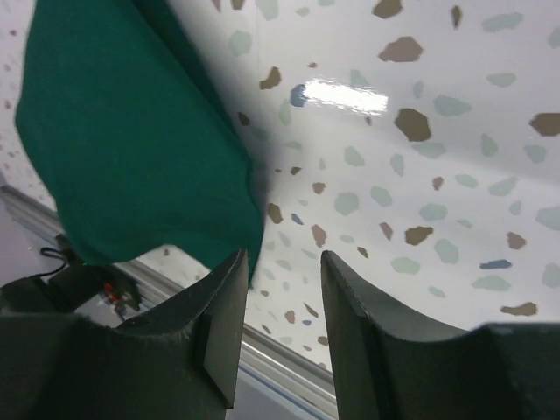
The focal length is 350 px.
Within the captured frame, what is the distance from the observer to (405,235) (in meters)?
0.222

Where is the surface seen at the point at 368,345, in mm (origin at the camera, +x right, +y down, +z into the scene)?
(15, 24, 63)

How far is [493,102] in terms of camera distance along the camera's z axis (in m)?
0.159

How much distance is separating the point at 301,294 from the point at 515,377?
28.8cm

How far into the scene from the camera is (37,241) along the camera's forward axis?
67.8cm

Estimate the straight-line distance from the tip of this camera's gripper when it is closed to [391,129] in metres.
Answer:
0.099

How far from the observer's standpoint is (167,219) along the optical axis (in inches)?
11.59

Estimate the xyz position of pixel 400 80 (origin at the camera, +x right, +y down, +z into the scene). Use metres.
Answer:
(0.058, -0.070, 0.176)

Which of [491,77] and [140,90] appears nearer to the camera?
[491,77]

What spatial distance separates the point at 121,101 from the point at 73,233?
7.34 inches

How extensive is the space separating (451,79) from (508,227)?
0.280 ft

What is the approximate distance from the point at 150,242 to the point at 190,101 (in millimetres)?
173

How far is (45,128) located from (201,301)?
0.298 metres

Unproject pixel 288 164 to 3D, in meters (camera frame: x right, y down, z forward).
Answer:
(0.001, -0.036, 0.244)

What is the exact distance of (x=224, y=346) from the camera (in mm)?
93

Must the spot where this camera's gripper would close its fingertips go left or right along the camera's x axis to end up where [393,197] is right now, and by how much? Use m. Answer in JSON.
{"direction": "right", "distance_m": 0.067}

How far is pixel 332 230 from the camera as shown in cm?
25.3

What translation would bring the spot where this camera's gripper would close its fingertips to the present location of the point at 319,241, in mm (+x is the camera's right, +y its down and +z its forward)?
(27, 2, 117)

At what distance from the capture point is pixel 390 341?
0.051 meters

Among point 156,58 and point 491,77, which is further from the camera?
point 156,58

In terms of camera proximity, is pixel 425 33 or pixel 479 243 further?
pixel 479 243

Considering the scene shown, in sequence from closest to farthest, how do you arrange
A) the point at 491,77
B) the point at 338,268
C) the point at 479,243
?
the point at 338,268
the point at 491,77
the point at 479,243

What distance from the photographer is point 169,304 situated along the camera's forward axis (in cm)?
8.7

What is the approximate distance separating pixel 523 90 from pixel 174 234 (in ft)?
0.910

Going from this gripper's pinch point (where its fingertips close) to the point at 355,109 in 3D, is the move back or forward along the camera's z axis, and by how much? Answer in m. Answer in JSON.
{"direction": "forward", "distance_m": 0.048}

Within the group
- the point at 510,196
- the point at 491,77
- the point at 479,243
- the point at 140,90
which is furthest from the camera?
the point at 140,90

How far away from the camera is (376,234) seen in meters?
0.234
